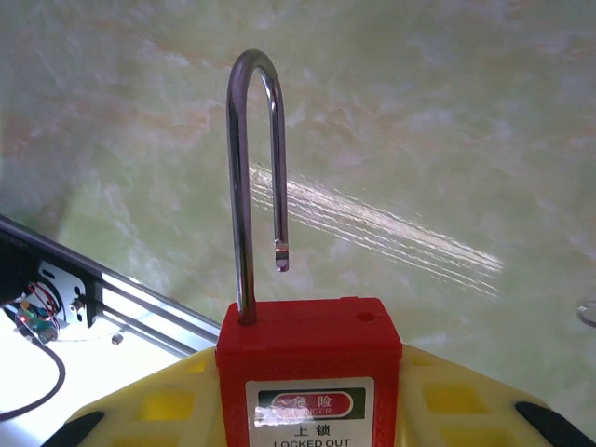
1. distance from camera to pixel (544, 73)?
~16.3 cm
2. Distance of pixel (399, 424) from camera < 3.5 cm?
no
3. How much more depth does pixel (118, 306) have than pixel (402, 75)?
~15.9 cm
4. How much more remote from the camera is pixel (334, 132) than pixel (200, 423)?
~14.6 cm
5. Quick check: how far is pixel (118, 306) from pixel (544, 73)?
~36.6 cm
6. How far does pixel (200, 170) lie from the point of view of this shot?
~24.8 cm
